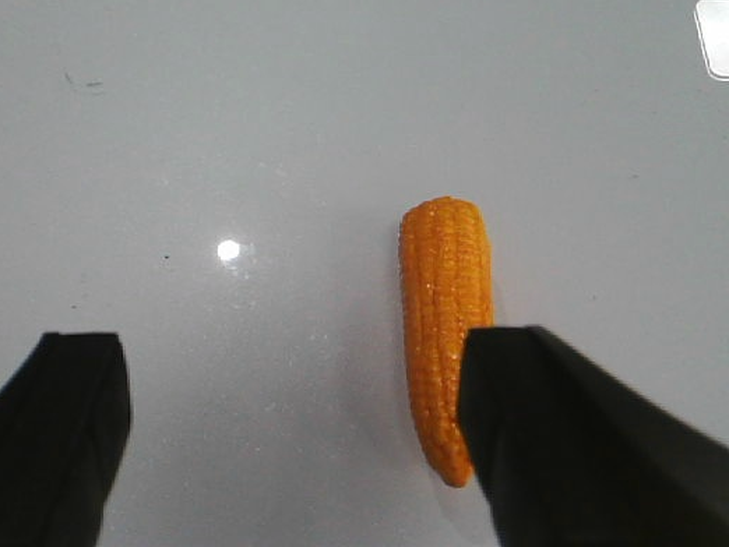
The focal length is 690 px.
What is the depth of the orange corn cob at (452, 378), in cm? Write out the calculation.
Actual size: about 13.5 cm
Edge pixels: (442, 197), (458, 487)
Apparent size = sqrt((458 - 442)^2 + (487 - 197)^2) = 290 px
Depth = focal length * actual size / apparent size = 690 * 13.5 / 290 = 32.1 cm
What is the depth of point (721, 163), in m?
0.393
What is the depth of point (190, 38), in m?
0.499
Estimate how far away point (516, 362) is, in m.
0.101
